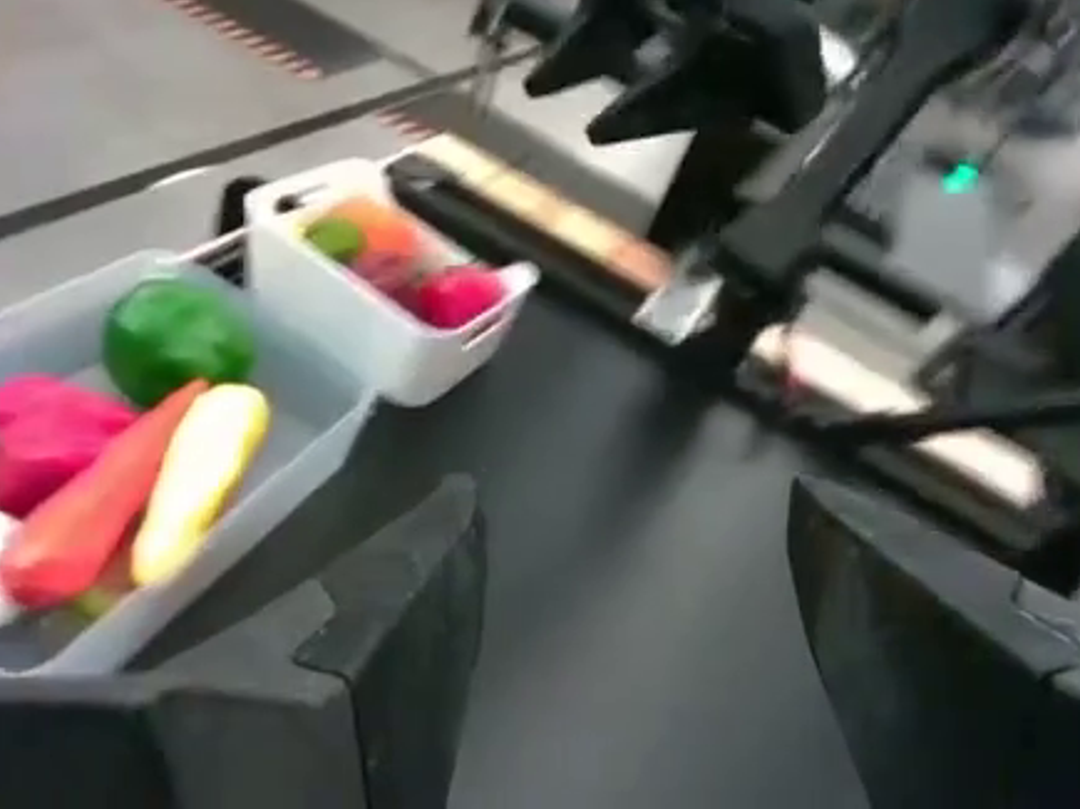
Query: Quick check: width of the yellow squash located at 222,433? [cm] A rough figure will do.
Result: 4 centimetres
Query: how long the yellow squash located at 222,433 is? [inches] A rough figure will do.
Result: 5 inches
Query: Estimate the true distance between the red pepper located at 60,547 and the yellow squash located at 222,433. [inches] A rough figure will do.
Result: 4 inches
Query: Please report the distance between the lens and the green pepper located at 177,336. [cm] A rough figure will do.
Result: 48 centimetres
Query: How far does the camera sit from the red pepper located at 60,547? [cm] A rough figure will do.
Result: 37 centimetres
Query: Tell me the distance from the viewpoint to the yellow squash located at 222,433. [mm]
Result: 435 millimetres
